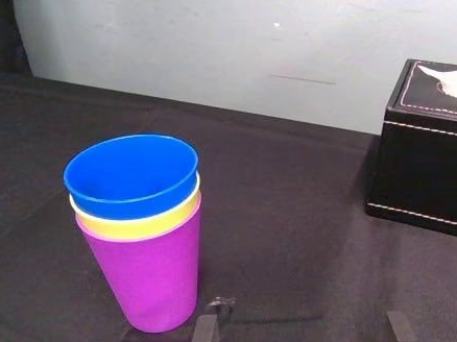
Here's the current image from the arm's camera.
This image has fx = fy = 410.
Question: Do you know how wide the blue plastic cup at [136, 175] is (m)?
Answer: 0.059 meters

Question: depth from camera for the yellow-green cup at [136, 229]
Give it in m.
Answer: 0.186 meters

